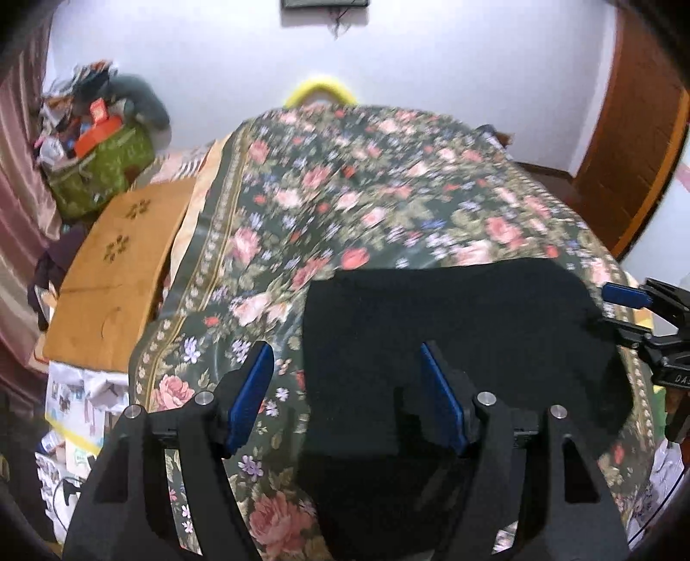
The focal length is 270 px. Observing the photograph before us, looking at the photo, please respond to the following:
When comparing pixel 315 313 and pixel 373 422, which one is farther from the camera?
pixel 315 313

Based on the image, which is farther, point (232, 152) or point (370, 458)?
point (232, 152)

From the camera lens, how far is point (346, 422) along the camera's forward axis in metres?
0.144

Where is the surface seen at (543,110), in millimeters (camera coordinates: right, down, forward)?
(1409, -1205, 1200)

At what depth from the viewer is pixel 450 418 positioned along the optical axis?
0.239 feet

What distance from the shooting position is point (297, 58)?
955 mm

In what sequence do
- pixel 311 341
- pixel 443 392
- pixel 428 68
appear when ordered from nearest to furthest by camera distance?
pixel 443 392 → pixel 311 341 → pixel 428 68

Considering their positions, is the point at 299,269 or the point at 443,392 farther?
the point at 299,269

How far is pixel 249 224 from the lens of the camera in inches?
16.24

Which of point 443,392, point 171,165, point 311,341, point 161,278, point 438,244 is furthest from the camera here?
point 171,165

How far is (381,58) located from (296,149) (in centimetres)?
102.1

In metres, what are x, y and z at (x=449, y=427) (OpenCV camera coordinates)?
(0.034, 0.048, 0.072)

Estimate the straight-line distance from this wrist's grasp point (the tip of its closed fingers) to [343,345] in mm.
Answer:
54

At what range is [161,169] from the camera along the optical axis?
26.35 inches

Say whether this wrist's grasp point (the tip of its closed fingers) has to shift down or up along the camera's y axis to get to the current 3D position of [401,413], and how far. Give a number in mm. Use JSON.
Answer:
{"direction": "down", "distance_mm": 47}

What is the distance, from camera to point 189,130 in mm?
1126

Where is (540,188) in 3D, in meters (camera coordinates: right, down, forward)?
(0.449, -0.209, 0.464)

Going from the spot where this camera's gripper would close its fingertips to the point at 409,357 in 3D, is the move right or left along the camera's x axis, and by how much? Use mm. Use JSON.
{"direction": "right", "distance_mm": 44}

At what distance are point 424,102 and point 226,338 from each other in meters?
1.552

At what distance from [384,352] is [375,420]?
0.050m

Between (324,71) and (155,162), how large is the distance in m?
0.914

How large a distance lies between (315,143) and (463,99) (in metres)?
1.286

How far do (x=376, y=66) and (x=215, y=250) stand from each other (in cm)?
129.9

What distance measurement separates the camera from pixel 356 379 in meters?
0.166

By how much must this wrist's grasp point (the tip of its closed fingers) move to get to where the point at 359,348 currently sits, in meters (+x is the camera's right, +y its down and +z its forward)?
(0.009, 0.013, 0.050)

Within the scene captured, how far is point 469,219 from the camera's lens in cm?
28.4

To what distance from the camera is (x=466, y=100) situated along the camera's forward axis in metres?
1.205
